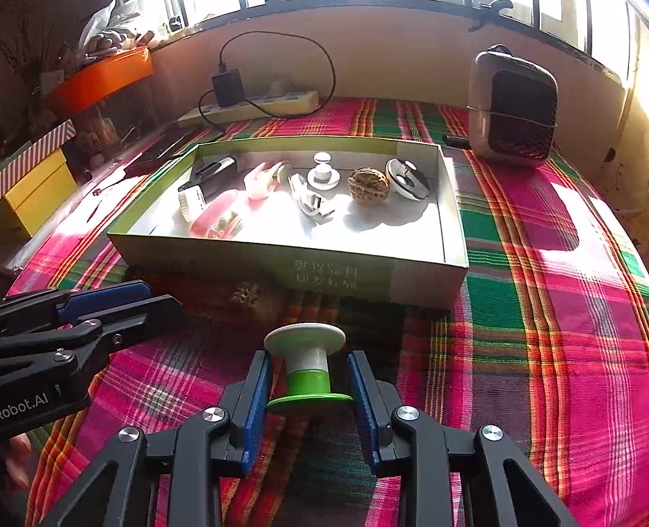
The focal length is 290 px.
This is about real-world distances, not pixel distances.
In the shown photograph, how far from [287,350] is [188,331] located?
8.0 centimetres

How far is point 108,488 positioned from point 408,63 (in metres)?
0.607

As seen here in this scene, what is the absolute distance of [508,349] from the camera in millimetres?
129

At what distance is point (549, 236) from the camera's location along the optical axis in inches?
7.52

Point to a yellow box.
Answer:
(34, 186)

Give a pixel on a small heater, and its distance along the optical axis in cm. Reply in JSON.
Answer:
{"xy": [513, 111], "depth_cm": 22.6}

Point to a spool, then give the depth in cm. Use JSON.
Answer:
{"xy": [306, 342], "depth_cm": 10.7}

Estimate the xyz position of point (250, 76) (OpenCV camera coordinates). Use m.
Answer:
(-0.144, -0.389, 0.483)

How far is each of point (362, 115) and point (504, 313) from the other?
0.367 meters

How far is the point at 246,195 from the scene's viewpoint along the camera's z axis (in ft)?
0.798

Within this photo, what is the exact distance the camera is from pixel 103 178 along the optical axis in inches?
14.24

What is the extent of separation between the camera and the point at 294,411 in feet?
0.305

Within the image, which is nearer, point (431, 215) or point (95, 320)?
point (95, 320)

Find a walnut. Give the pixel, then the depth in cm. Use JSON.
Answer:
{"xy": [368, 186], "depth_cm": 20.4}

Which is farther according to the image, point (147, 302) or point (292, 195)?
point (292, 195)

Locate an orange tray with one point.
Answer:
(99, 79)

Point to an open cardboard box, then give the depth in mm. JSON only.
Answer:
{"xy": [262, 256], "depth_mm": 151}

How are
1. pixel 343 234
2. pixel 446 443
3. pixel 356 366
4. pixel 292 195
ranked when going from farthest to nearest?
pixel 292 195 > pixel 343 234 > pixel 356 366 > pixel 446 443

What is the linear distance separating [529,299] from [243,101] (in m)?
0.519

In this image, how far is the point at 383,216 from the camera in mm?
210

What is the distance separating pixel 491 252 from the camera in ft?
0.592

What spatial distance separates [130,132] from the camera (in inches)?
18.45

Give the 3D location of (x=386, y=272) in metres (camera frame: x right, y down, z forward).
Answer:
(0.031, 0.004, 0.139)
